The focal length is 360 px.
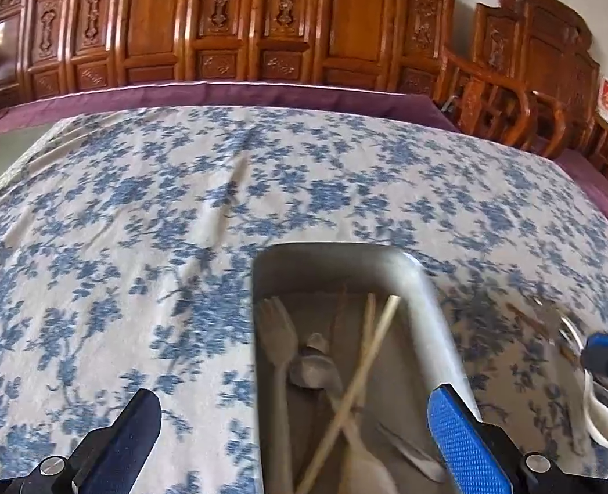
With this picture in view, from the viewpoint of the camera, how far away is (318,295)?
281 mm

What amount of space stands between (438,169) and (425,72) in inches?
34.21

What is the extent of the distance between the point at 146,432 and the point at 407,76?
4.365 ft

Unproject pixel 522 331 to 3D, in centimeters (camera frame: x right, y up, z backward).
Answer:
(20.6, -7.3, -28.4)

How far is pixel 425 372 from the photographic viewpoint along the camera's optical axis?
0.23 m

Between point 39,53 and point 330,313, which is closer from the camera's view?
point 330,313

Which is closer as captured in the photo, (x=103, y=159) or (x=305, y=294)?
(x=305, y=294)

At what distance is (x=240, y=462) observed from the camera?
181 millimetres

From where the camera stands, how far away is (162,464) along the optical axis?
173mm

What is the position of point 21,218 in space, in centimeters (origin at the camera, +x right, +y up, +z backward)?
(-33.2, 4.6, -32.6)

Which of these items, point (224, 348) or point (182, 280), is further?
point (182, 280)

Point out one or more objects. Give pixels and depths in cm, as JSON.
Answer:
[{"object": "metal spoon", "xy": [311, 371], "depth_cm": 22.8}, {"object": "blue floral tablecloth", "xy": [157, 223], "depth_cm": 33.8}, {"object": "white spoon", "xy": [372, 485], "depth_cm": 16.7}, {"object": "metal tray", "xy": [430, 305], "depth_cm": 22.8}, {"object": "white fork", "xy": [276, 345], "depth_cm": 23.8}]

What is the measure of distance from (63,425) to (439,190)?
48.2 cm

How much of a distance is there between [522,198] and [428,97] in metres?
0.83

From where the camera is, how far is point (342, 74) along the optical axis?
3.767 ft

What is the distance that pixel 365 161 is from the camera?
18.91 inches

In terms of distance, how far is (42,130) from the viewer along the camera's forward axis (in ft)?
1.72

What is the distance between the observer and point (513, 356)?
0.26 metres
